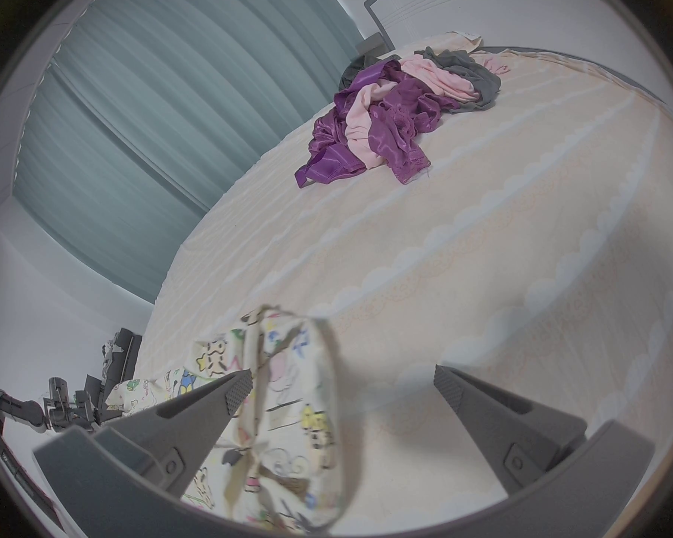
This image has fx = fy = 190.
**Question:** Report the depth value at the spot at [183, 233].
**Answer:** around 57.0 in

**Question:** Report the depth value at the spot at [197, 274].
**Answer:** around 18.5 in

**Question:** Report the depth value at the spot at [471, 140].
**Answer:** around 6.6 in

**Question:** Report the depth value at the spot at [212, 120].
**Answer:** around 38.5 in

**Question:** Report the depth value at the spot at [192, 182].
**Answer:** around 47.4 in

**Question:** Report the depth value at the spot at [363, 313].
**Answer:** around 5.4 in

